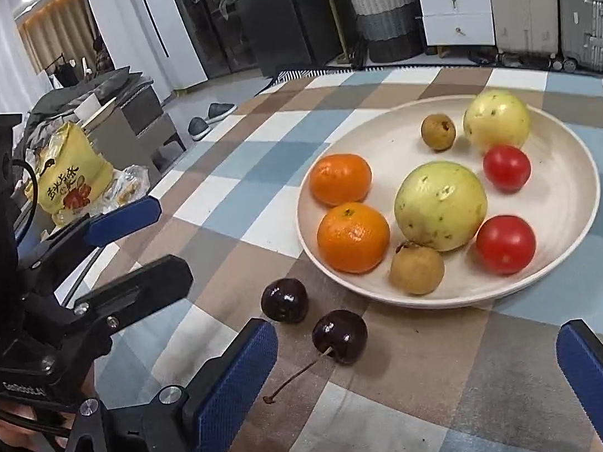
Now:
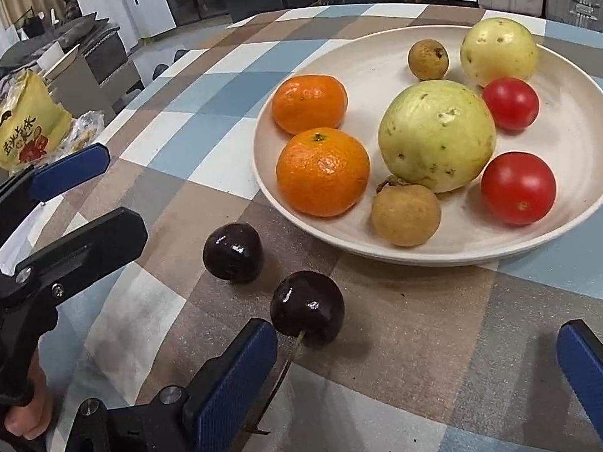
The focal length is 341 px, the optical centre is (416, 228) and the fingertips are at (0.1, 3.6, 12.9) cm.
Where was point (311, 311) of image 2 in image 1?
[340, 338]
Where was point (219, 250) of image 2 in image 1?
[274, 299]
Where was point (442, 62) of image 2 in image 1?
[450, 133]
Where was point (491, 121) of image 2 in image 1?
[486, 188]
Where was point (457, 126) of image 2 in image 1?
[451, 201]
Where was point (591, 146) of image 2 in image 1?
[574, 198]
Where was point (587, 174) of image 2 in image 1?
[568, 224]
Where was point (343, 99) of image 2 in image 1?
[367, 173]
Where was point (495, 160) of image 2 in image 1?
[485, 223]
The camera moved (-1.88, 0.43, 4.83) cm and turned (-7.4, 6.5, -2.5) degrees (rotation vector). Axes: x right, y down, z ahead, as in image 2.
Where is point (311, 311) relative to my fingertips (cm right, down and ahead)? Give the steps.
In image 1: (340, 338)
Lens distortion: too large to triangulate
Estimated depth ≈ 12.4 cm
Right of the camera ≈ -4.0 cm
Down from the camera ≈ 3.2 cm
From the fingertips = (right, down, depth) − fingertips = (-4.0, 3.2, 12.4) − (0.1, 3.6, 12.9) = (-4.1, -0.4, -0.5) cm
Between the fingers? maybe
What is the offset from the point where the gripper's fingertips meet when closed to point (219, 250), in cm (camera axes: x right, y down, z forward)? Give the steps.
In image 1: (274, 299)
Lens distortion: too large to triangulate
Estimated depth ≈ 14.8 cm
Right of the camera ≈ -9.7 cm
Down from the camera ≈ 1.1 cm
From the fingertips = (right, down, depth) − fingertips = (-9.7, 1.1, 14.8) − (0.1, 3.6, 12.9) = (-9.8, -2.5, 1.9) cm
Between the fingers? no
